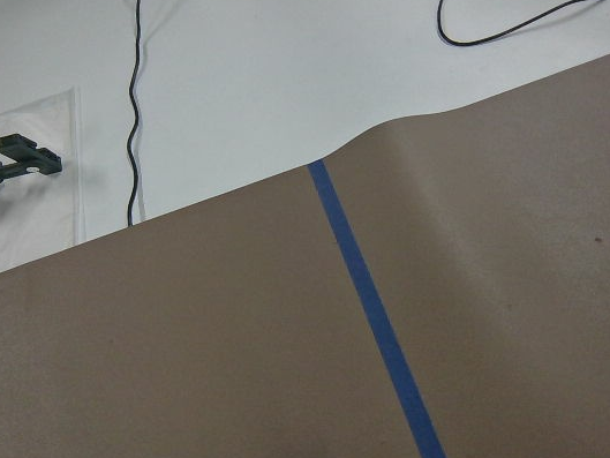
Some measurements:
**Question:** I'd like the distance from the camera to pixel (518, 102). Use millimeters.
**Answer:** 334 millimeters

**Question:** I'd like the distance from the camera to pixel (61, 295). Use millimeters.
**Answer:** 327 millimeters

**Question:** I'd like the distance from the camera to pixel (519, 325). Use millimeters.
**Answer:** 259 millimeters

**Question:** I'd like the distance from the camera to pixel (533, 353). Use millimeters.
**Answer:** 250 millimeters

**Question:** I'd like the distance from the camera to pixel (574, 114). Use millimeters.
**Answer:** 320 millimeters

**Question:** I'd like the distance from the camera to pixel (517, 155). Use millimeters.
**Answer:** 313 millimeters

